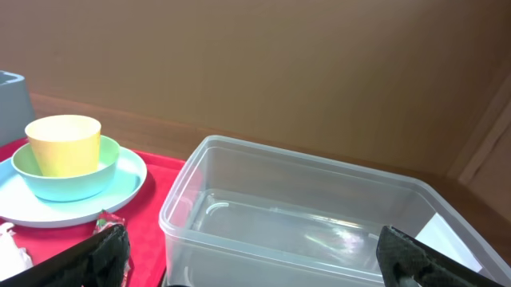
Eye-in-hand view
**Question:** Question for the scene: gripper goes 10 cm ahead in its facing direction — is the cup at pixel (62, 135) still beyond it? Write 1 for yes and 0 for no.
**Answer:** 1

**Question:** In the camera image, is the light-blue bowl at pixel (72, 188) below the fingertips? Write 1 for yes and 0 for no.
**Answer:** 0.

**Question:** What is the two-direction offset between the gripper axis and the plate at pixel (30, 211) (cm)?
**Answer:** To line the gripper up with the plate at pixel (30, 211) in its own frame, it should move 26.1 cm left and 12.7 cm down.

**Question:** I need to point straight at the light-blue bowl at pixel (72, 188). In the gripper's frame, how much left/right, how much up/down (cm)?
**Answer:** Aligning the claw with the light-blue bowl at pixel (72, 188) in the tool frame takes 21.7 cm left and 10.6 cm down.

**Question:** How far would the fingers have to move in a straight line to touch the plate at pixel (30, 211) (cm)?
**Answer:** Around 33.4 cm to the plate at pixel (30, 211).

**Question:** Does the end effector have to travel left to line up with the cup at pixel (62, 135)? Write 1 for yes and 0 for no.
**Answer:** 1

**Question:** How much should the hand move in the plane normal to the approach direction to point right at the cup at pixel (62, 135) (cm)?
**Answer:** To center the cup at pixel (62, 135) on the tool axis, the gripper moves 23.0 cm left and 4.8 cm down.

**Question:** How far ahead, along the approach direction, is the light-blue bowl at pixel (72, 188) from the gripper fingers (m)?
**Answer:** 0.182 m more.

